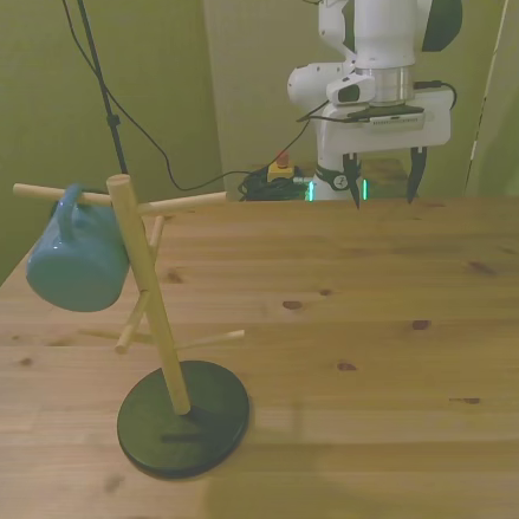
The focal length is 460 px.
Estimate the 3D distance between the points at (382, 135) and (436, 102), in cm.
8.9
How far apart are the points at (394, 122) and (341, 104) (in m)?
0.091
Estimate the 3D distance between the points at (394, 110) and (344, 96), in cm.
7.7
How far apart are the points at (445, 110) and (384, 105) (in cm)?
9.4
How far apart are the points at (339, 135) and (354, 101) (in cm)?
5.8
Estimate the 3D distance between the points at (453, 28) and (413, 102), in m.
0.130
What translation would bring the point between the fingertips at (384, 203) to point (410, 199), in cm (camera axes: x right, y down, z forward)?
3.9, -0.7, -1.6
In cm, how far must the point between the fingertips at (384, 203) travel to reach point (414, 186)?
5.6
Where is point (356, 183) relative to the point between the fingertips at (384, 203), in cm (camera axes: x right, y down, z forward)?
-5.3, -3.1, -2.7
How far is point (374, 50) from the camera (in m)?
0.638
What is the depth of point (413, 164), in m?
0.736
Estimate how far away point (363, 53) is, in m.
0.654
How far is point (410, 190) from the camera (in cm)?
75.6
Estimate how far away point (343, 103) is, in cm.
67.2
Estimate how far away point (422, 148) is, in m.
0.723
